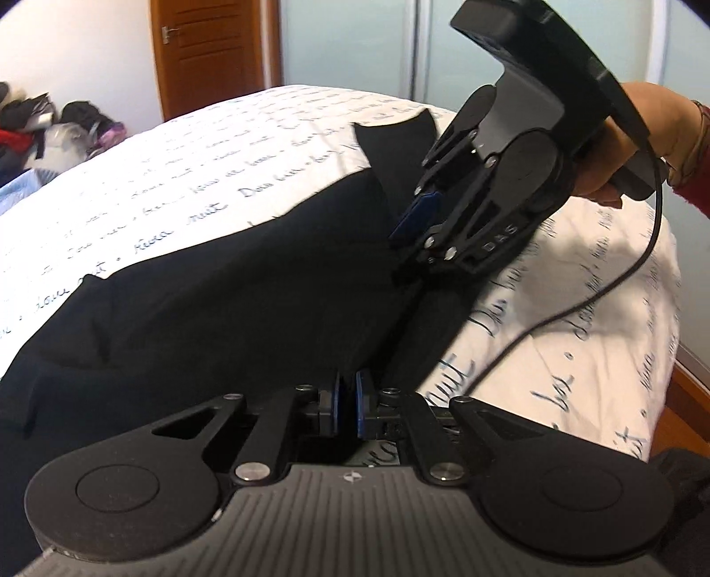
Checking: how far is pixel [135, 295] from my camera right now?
19.5 centimetres
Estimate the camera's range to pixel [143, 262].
22.4 centimetres
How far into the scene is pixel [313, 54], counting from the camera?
115.2 centimetres
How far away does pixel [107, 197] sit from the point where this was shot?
34.4 centimetres
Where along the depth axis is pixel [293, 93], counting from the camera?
67.8 centimetres
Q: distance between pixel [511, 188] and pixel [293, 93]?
73.4 centimetres
